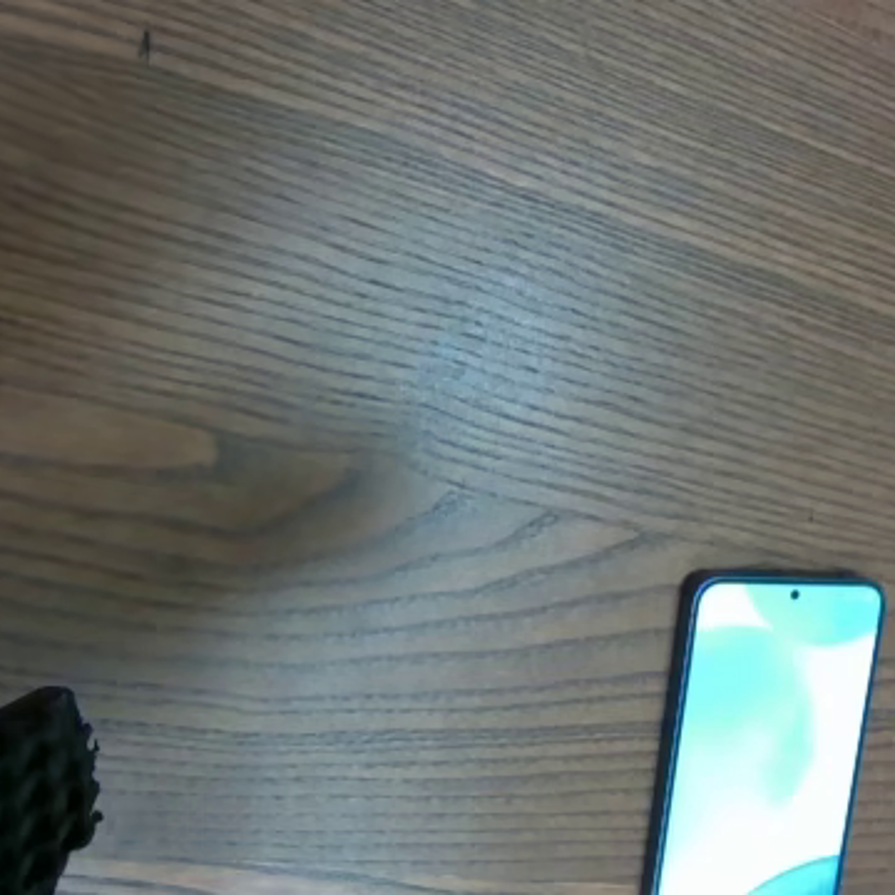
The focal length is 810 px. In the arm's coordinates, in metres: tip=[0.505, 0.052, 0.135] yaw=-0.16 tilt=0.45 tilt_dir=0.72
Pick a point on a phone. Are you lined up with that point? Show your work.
Phone: pixel (759, 732)
Spot straight below the gripper: (328, 515)
Offset right in the image ≈ 0.139 m
Offset up in the image ≈ -0.079 m
Image right, in the arm's axes = (cos(yaw), sin(yaw)) = (cos(-0.16), sin(-0.16)) = (0.987, -0.159)
Image up, in the arm's axes = (-sin(yaw), cos(yaw)) = (0.159, 0.987)
Move = offset right * image right + offset up * image up = 0.139 * (0.987, -0.159) + (-0.079) * (0.159, 0.987) = (0.125, -0.100) m
New position = tip + move = (0.505, 0.052) + (0.125, -0.100) = (0.630, -0.048) m
Length of the move = sqrt(0.125^2 + (-0.100)^2) = 0.160 m
Lined up (within 0.02 m)? 0.160 >= 0.02, so no
